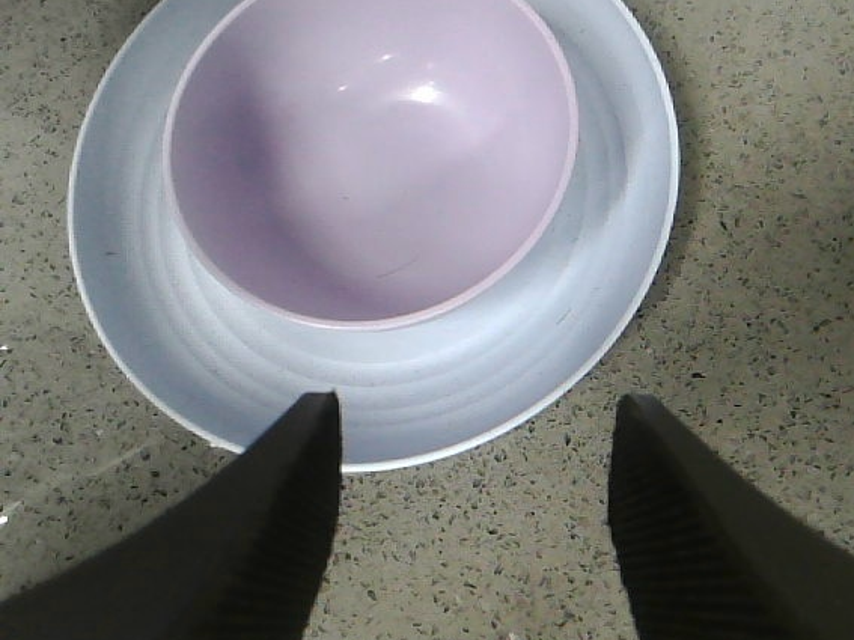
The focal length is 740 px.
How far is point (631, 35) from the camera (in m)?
0.271
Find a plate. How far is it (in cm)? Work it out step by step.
Location: (430, 390)
Endpoints: (70, 198), (675, 198)
Apparent size = 675 − 70 = 605 px
Physical size ≈ 21.3 cm
Depth = focal length × physical size / apparent size = 740 × 21.3 / 605 = 26.1 cm
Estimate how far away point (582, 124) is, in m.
0.281
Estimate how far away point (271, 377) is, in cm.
25.3
